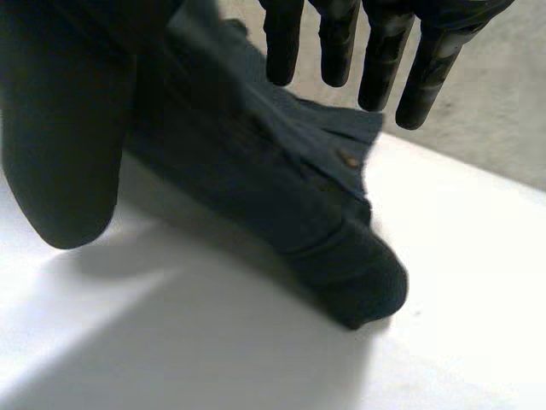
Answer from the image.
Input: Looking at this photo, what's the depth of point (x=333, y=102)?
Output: The camera is 632 millimeters from point (x=333, y=102).
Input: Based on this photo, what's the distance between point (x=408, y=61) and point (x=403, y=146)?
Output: 142 millimeters or so.
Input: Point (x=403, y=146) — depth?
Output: It's about 571 millimeters away.
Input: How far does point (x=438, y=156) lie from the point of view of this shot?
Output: The camera is 564 millimeters from point (x=438, y=156).
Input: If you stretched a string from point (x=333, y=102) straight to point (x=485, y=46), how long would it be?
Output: Straight line: 250 millimeters.
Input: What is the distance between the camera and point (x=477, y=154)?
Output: Depth: 560 millimeters.
